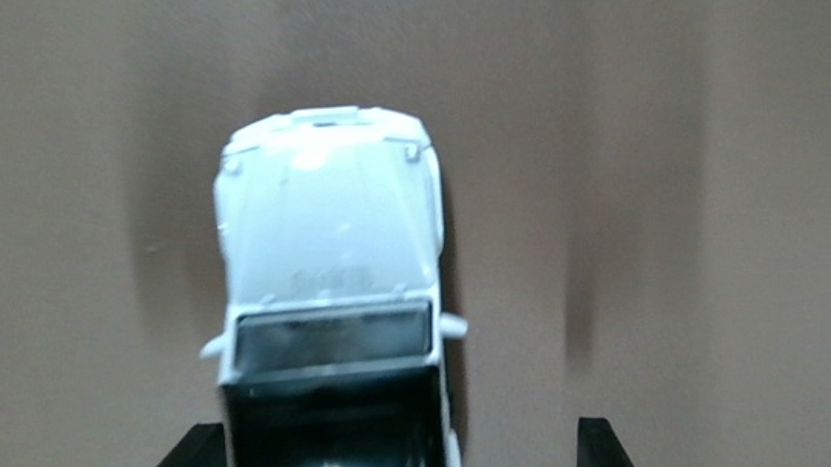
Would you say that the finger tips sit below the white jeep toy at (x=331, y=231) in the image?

Yes.

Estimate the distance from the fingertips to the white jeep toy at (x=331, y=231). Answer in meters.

0.066 meters.

